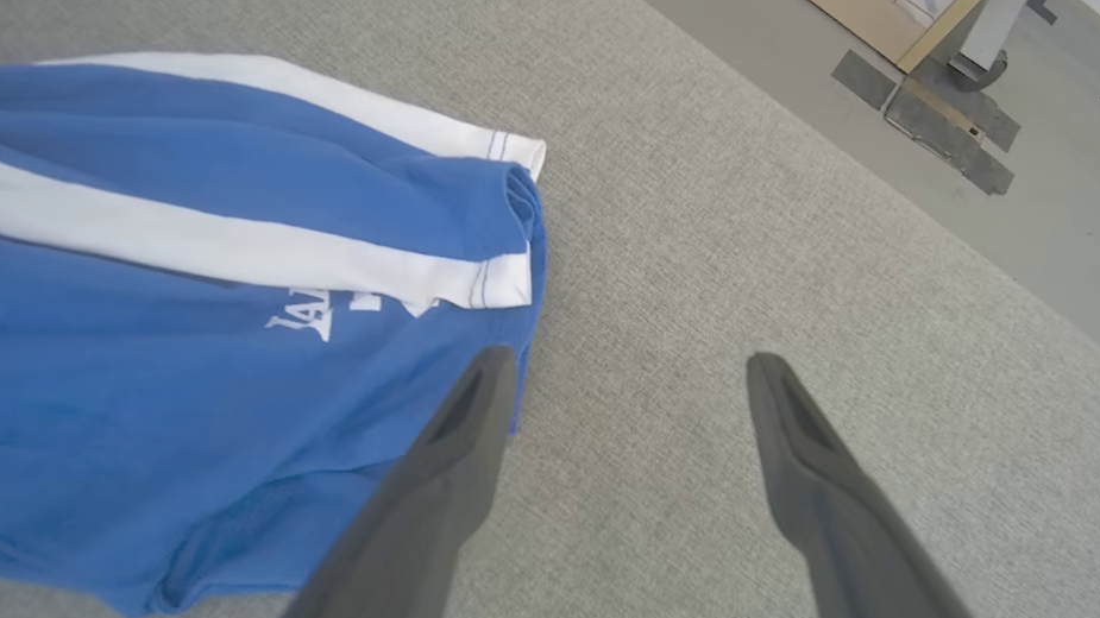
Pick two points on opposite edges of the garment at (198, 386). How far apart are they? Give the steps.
Real size ≈ 16.7 cm
Opposite edges: (198, 55), (198, 601)
Size in pixels = 601 - 55 = 546 px
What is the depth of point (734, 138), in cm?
24.5
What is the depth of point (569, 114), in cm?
23.0
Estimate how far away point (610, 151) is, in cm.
22.8
